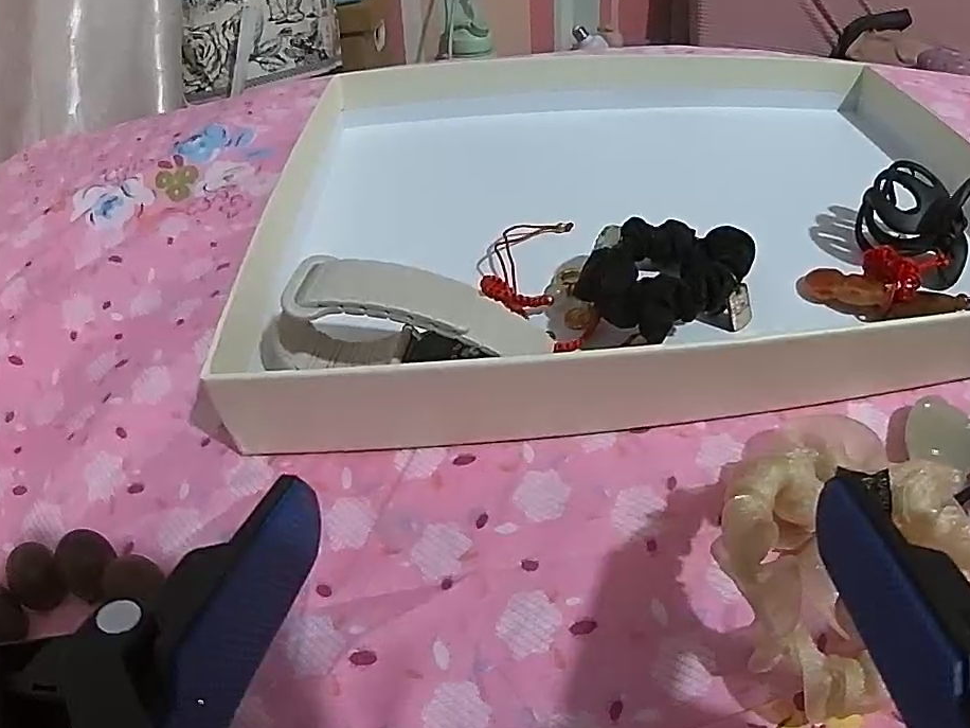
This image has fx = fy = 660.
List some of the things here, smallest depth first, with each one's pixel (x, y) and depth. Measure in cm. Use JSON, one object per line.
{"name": "white strap", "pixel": [320, 287], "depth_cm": 17.8}
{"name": "white strap", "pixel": [288, 342], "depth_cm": 18.3}
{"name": "black scrunchie", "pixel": [654, 280], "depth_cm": 19.9}
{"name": "red string", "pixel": [902, 276], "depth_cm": 21.2}
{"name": "brown pendant", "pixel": [861, 296], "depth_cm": 21.9}
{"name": "red string", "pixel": [497, 267], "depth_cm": 24.5}

